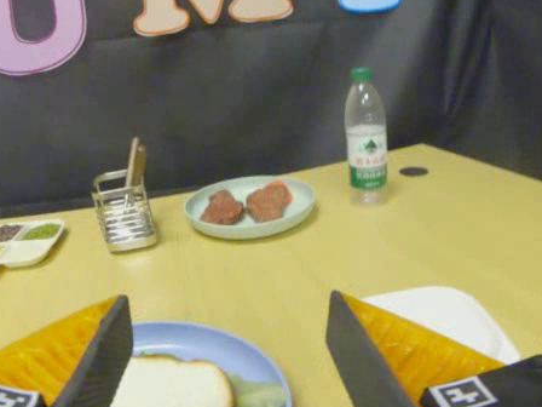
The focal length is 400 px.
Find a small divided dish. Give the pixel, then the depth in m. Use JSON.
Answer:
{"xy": [15, 242], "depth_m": 0.525}

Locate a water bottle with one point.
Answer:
[367,136]

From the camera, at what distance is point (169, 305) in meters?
0.40

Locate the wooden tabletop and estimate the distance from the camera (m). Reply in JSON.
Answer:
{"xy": [538, 242], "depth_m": 0.414}

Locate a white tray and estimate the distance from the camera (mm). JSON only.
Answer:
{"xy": [447, 311], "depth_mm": 327}

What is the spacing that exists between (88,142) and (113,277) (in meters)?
0.46

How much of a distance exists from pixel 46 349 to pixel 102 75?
0.80 m

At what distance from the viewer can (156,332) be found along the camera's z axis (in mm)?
308

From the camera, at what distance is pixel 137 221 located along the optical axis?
20.59 inches

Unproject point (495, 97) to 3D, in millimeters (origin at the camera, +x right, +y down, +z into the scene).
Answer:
(727, -355, 1082)

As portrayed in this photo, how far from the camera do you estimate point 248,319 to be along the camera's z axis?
374 millimetres

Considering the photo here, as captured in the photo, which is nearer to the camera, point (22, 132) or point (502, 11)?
point (22, 132)

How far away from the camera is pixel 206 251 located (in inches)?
20.19

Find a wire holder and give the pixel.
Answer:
[125,213]

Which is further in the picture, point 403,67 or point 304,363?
point 403,67

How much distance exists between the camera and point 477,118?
1.10 meters

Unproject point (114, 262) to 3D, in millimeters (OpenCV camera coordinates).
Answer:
(-206, 95, 499)

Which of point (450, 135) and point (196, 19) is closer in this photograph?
point (196, 19)

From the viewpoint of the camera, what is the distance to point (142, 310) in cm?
39.5

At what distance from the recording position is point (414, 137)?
102.0cm

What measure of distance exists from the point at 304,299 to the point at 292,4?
785 mm

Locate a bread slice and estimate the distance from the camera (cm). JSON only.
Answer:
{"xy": [165, 403], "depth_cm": 21.1}

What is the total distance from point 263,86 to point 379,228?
0.52 meters
